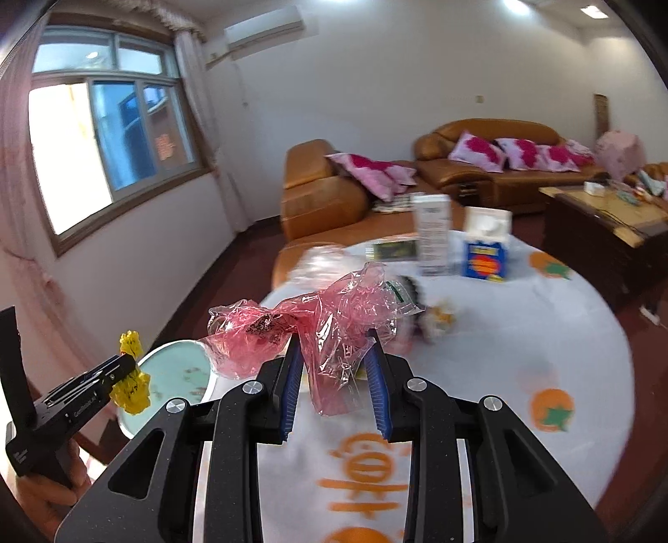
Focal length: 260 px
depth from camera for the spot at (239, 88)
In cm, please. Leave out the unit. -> 210
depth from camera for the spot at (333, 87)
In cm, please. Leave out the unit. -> 213
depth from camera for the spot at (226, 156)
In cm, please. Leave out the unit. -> 236
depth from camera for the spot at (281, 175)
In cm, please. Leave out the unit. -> 258
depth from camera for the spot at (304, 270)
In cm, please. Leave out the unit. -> 35
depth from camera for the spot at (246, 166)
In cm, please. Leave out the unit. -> 250
